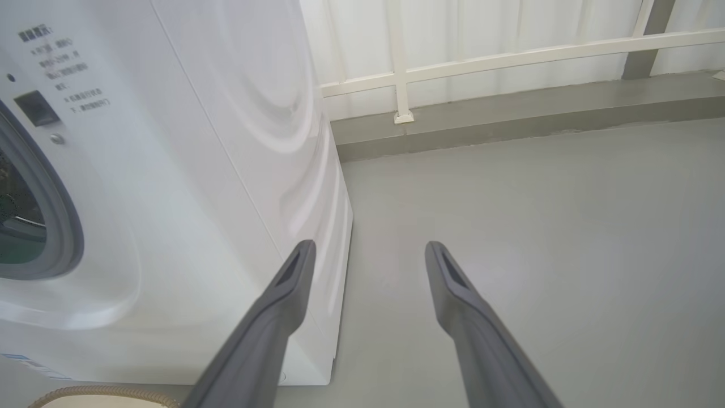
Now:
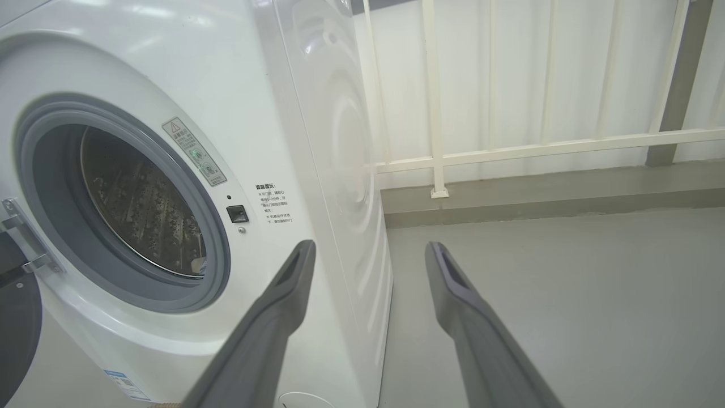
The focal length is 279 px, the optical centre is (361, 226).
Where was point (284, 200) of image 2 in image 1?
[80, 61]
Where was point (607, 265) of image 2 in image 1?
[584, 184]
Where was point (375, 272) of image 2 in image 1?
[321, 206]
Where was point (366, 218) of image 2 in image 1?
[300, 134]
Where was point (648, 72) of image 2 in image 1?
out of view
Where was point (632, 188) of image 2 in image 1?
[610, 102]
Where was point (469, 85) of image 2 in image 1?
out of view
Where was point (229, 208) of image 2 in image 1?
[20, 101]
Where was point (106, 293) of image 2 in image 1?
out of view
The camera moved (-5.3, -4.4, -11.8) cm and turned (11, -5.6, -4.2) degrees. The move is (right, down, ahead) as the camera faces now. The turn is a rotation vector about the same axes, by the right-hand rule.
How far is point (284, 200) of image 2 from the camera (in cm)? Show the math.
In image 1: (80, 61)
Lens distortion: too large to triangulate
Depth by eye ≈ 29.3 cm
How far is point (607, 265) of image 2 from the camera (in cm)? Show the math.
In image 1: (584, 184)
Lens distortion: too large to triangulate
Depth by eye ≈ 77.7 cm
